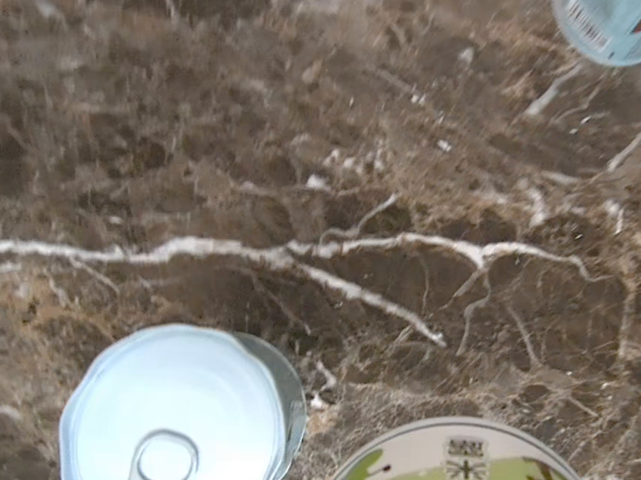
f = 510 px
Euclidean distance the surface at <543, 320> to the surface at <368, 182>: 113 mm
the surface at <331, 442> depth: 245 mm
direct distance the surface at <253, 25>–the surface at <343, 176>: 87 mm
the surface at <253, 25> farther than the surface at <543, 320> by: 47 mm
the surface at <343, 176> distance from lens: 270 mm
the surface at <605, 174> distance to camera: 255 mm
